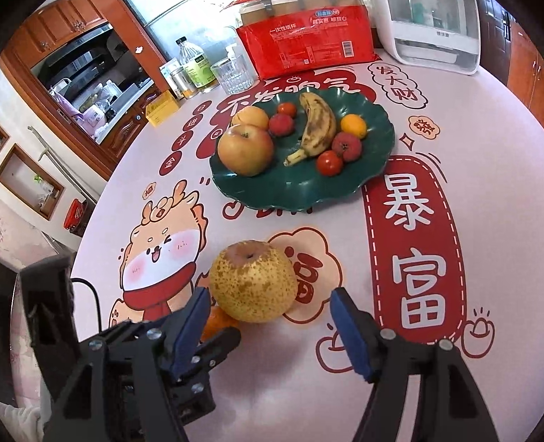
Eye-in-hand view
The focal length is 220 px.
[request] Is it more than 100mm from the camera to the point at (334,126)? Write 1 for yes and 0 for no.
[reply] 1
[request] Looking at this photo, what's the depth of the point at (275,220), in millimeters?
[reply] 228mm
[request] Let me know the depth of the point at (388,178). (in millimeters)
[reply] 208mm
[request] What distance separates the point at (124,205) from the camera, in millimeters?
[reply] 375mm
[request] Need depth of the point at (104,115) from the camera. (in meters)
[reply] 1.03m
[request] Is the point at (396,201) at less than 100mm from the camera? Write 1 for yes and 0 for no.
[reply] 0
